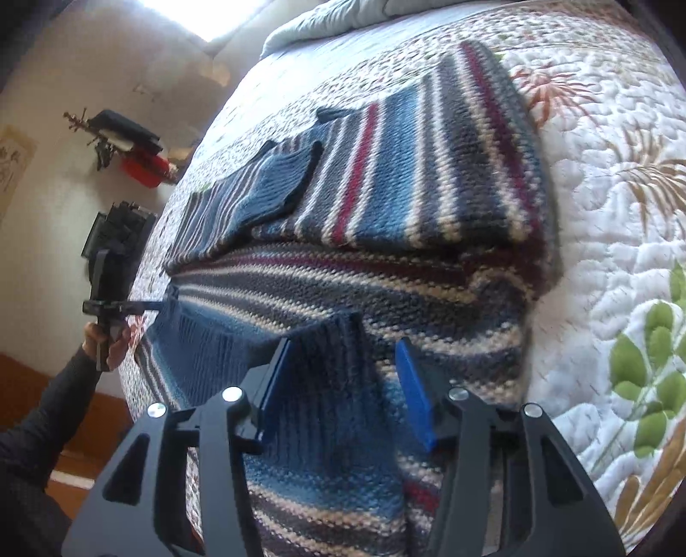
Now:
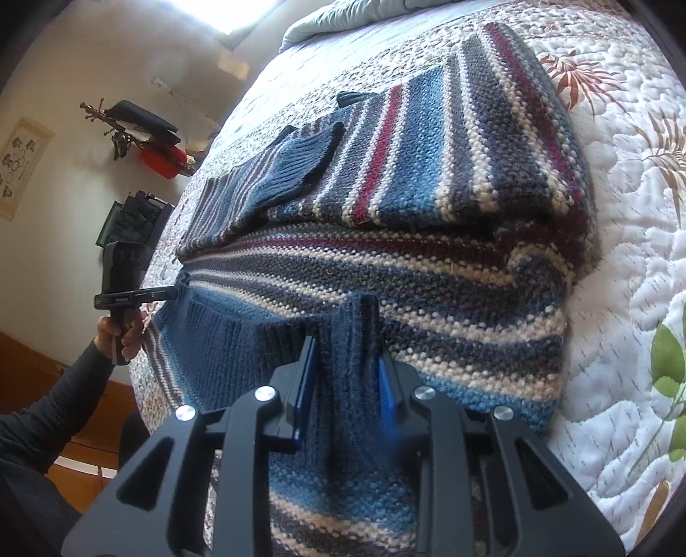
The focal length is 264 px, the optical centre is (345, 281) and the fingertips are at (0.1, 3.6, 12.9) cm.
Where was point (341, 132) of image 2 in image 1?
[320, 151]
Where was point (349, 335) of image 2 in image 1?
[343, 349]
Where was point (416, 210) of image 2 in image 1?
[388, 236]
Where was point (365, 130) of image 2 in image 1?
[343, 150]
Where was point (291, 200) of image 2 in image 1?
[274, 221]
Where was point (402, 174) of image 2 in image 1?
[377, 198]
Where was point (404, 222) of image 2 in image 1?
[379, 246]
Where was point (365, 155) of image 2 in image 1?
[343, 177]
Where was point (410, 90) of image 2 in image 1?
[386, 109]
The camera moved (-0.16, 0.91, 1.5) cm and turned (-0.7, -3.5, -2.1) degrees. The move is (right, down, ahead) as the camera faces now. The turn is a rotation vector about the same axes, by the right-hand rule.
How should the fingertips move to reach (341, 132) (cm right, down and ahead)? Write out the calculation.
Match in image 1: (320, 151)
Lens distortion: too large to triangulate
Estimated depth ≈ 21.9 cm
Right of the camera ≈ -0.3 cm
Down from the camera ≈ -14.0 cm
Offset = (right, down, depth) - fingertips = (-0.3, -14.0, 21.9) - (0.1, 3.6, 12.9) = (-0.4, -17.6, 9.0) cm
Would closing now pinch that exact spot? no
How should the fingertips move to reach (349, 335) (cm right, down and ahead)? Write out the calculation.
Match in image 1: (343, 349)
Lens distortion: too large to triangulate
Estimated depth ≈ 12.4 cm
Right of the camera = (x - centre x) × depth / focal length = (349 - 345) × 12.4 / 264 = 0.2 cm
Down from the camera = (y - centre y) × depth / focal length = (335 - 281) × 12.4 / 264 = 2.5 cm
Offset = (right, down, depth) - fingertips = (0.2, 2.5, 12.4) - (0.1, 3.6, 12.9) = (0.1, -1.1, -0.5) cm
Would closing now pinch that exact spot? maybe
